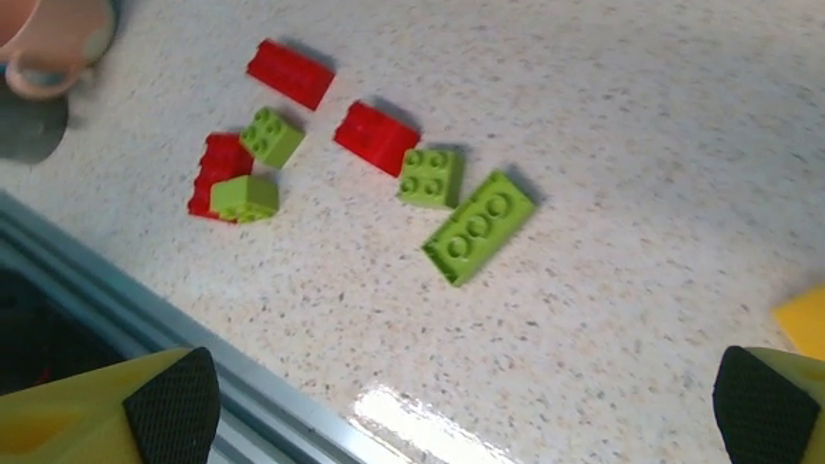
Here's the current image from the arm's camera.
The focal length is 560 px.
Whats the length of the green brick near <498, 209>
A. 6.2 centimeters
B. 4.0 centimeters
A
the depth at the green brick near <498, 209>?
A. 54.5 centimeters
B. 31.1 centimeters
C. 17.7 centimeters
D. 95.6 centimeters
B
